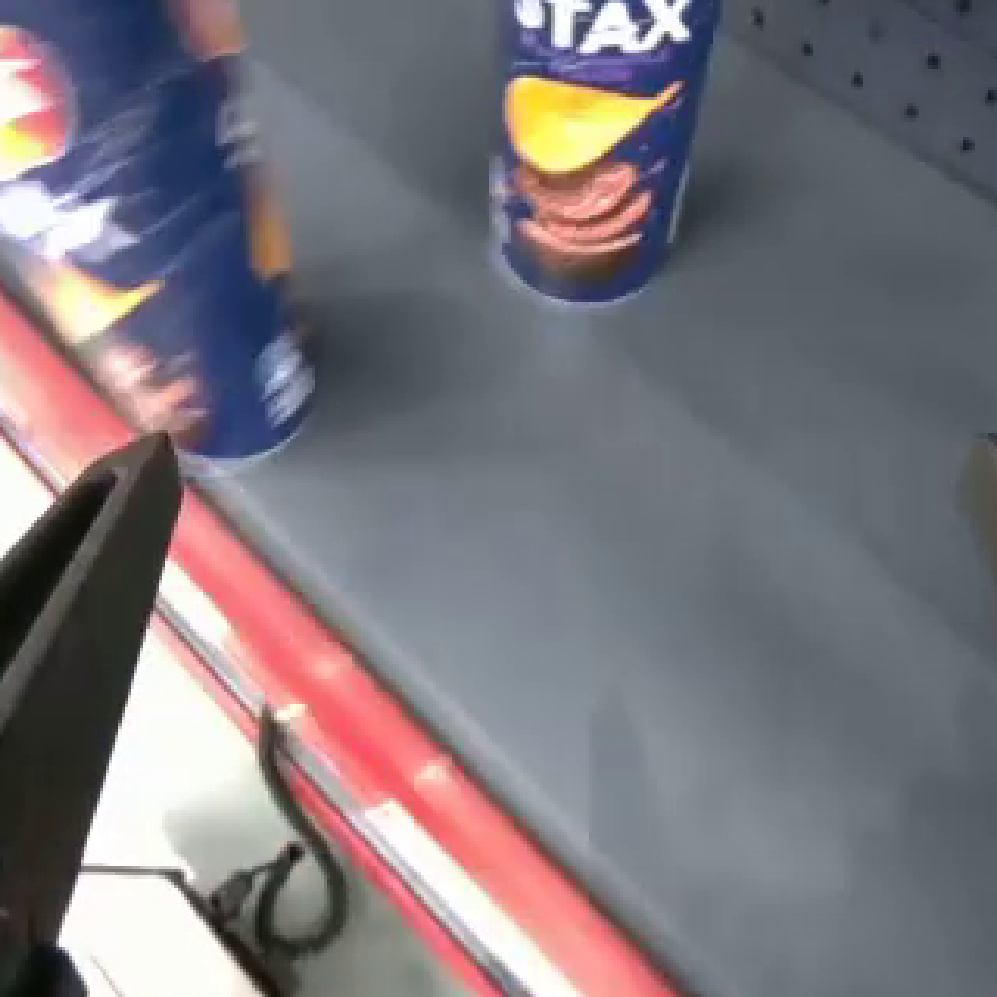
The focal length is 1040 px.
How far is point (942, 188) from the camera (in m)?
0.402
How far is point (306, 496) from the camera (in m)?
0.339
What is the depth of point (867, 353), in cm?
36.6
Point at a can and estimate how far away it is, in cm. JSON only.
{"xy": [609, 4], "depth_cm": 24.8}
